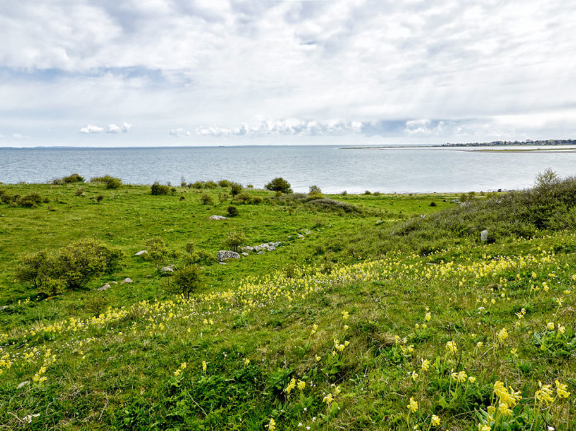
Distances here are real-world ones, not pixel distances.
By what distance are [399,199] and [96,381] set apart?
57.9 m

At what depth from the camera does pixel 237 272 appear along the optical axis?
63.2 ft

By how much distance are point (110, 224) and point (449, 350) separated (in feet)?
116

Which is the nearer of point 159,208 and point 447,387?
point 447,387

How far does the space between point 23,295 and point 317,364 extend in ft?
63.5

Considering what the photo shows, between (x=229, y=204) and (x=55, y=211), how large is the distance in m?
22.1

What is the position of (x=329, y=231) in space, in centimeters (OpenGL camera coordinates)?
(453, -175, -3021)

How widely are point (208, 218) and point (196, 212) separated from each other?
3944 mm

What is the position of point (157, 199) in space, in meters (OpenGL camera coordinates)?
(-21.60, 2.58, -45.21)

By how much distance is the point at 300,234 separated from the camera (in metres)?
29.3

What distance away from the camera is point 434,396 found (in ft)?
12.0

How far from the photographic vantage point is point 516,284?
7408 mm

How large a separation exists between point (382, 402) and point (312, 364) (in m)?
1.69

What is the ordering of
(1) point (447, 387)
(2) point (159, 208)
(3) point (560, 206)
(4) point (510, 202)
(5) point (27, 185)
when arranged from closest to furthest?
(1) point (447, 387)
(3) point (560, 206)
(4) point (510, 202)
(2) point (159, 208)
(5) point (27, 185)

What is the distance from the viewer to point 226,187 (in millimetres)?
65930

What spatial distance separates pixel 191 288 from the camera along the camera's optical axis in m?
14.0

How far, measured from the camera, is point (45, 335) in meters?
9.78

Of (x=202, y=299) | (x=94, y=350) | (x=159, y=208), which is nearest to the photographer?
(x=94, y=350)

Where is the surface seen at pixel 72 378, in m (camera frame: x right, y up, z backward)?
(-4.92, -3.72, -6.19)

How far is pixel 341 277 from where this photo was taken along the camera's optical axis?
38.3 ft

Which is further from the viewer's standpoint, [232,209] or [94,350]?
[232,209]

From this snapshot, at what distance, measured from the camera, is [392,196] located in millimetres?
63295
